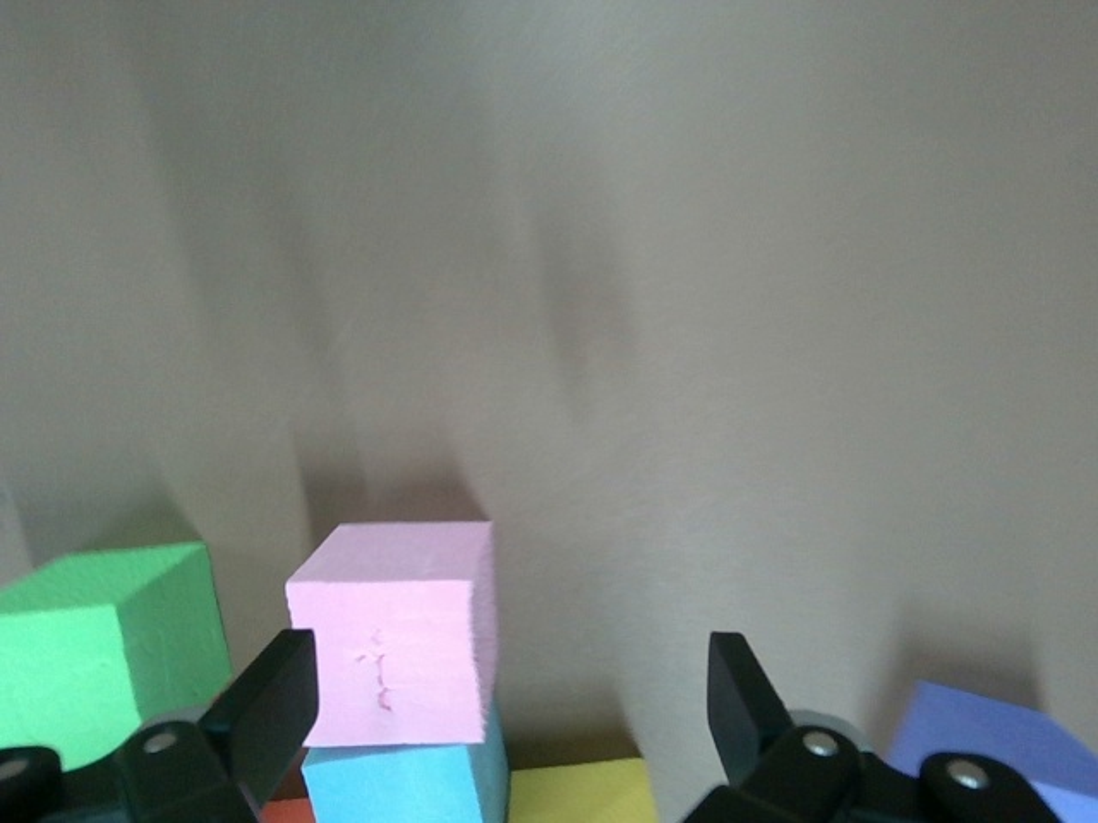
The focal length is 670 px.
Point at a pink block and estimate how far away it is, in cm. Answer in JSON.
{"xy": [395, 599], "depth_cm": 21.7}
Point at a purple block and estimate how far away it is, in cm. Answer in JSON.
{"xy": [947, 719], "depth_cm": 26.5}
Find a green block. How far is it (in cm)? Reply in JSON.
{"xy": [112, 635], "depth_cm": 22.0}
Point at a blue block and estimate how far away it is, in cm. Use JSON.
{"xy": [361, 784], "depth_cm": 22.7}
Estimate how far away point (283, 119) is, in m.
0.25
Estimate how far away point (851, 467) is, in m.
0.27
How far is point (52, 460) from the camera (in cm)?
27.0
